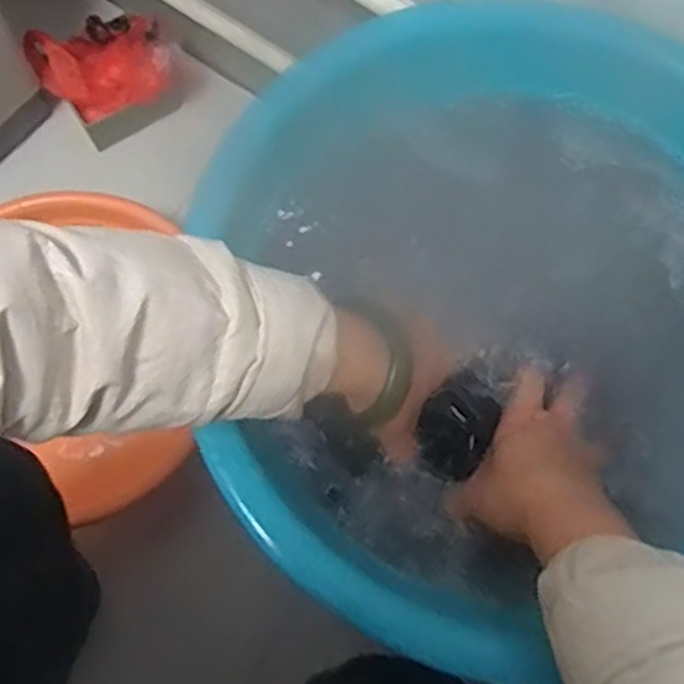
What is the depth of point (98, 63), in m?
0.945
